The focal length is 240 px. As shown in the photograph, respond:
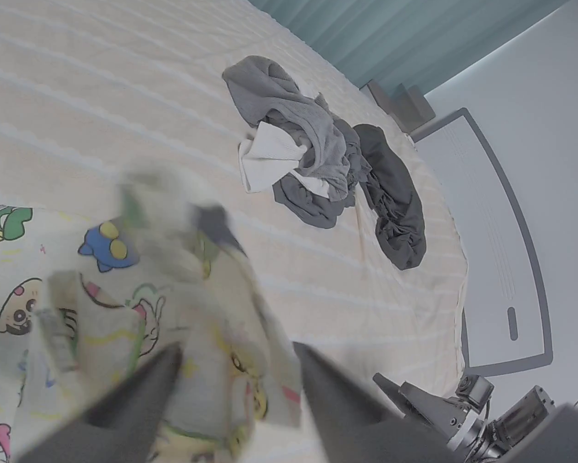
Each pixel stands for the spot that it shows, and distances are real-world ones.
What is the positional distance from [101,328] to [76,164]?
193 mm

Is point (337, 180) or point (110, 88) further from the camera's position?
point (337, 180)

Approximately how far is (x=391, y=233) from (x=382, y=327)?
0.786 ft

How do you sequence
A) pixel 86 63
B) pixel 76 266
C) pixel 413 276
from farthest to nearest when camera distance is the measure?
1. pixel 413 276
2. pixel 86 63
3. pixel 76 266

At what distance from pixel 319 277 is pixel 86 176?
36.9cm

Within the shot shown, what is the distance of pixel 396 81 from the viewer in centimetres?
153.0

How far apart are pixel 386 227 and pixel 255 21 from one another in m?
0.816

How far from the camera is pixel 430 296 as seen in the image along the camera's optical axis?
785mm

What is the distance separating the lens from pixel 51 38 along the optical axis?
0.180 metres

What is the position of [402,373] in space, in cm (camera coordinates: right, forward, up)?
(28.8, 51.8, -33.8)

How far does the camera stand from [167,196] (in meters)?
0.257

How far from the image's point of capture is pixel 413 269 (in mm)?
736

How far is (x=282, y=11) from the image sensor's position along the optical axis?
0.983m

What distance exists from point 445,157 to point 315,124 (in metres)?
1.406

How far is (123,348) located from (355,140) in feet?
1.582

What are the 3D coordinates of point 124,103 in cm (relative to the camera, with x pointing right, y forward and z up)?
(-22.0, 25.2, 18.1)

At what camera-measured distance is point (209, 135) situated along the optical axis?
13.39 inches

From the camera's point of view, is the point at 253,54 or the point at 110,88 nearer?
the point at 110,88

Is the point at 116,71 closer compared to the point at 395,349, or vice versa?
the point at 116,71

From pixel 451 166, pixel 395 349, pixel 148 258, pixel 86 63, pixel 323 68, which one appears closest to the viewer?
pixel 148 258

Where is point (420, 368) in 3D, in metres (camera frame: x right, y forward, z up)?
(0.389, 0.600, -0.383)

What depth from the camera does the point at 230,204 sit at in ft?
1.066

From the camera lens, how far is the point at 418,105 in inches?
60.54
